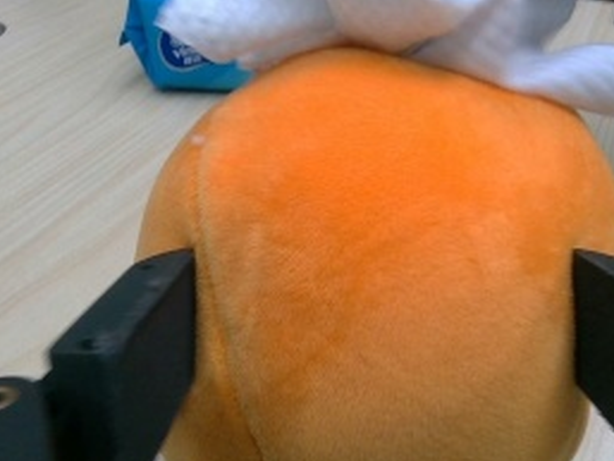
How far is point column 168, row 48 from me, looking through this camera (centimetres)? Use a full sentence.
In this image, the depth of point column 168, row 48 is roughly 29.6 centimetres.

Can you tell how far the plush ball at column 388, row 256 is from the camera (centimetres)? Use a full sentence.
From the lens, the plush ball at column 388, row 256 is about 8.1 centimetres away.

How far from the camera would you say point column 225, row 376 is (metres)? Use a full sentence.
Point column 225, row 376 lies at roughly 0.080 metres from the camera.

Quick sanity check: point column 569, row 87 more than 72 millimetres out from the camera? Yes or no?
Yes

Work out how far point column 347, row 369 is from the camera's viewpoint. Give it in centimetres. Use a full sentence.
The z-distance from the camera to point column 347, row 369 is 7.7 centimetres.

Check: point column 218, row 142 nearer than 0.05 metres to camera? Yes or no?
No

